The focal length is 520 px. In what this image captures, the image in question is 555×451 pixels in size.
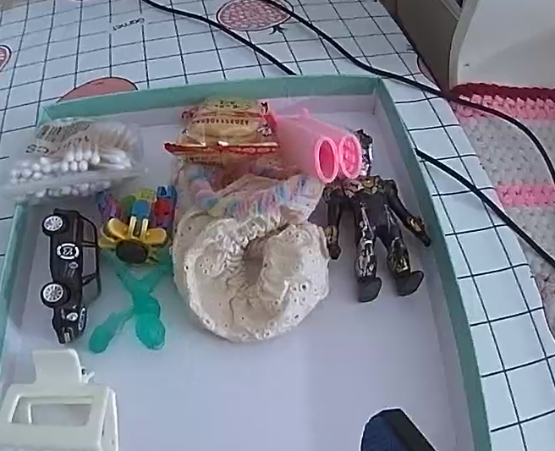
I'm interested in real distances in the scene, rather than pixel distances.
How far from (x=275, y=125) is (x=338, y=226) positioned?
0.066 m

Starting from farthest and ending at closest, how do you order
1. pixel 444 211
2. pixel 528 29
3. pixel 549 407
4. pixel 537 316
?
pixel 528 29, pixel 444 211, pixel 537 316, pixel 549 407

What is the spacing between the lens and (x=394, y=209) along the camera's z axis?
0.285 metres

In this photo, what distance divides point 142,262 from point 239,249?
0.051 metres

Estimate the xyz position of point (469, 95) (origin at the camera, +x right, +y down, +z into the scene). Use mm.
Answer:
(150, -97, 370)

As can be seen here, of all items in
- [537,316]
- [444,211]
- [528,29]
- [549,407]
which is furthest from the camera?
[528,29]

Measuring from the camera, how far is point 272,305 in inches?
9.43

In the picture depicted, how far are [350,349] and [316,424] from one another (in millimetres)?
41

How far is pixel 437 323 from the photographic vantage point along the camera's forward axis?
0.260m

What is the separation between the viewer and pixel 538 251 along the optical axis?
0.987 feet

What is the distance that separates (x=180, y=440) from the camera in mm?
221

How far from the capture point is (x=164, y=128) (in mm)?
340

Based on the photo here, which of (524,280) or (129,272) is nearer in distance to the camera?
(129,272)

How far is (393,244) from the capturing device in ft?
0.870

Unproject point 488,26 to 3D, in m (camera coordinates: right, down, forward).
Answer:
(0.162, -0.143, 0.342)

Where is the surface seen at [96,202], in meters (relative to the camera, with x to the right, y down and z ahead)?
(-0.098, -0.013, 0.271)

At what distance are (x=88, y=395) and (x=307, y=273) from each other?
114mm

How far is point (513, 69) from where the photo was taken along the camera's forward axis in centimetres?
37.3

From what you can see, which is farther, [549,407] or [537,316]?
[537,316]

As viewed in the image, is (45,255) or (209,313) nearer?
(209,313)

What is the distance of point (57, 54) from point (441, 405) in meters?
0.395

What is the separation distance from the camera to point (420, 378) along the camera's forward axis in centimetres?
24.6

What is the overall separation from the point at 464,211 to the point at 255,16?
250mm
